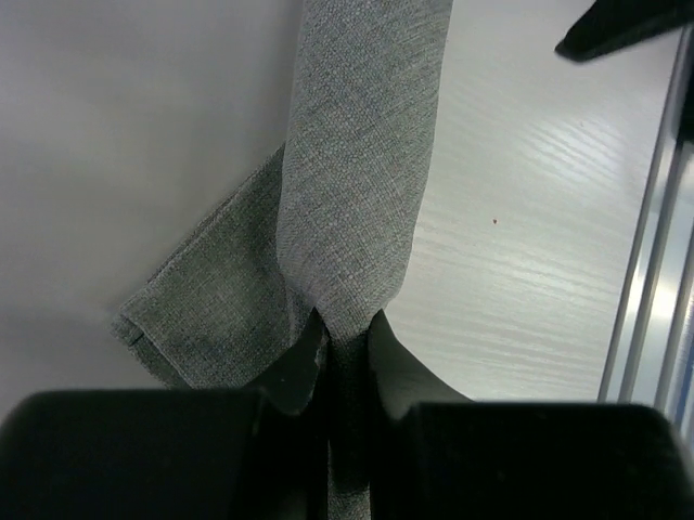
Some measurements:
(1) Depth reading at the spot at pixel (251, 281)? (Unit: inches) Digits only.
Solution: 6
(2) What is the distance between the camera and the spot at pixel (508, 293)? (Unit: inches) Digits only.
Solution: 8
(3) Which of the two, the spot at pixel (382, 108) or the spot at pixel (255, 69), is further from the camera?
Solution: spot at pixel (255, 69)
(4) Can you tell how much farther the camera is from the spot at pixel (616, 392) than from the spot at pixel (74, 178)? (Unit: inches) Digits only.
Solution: 4
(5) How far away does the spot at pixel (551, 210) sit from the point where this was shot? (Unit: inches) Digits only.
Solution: 8
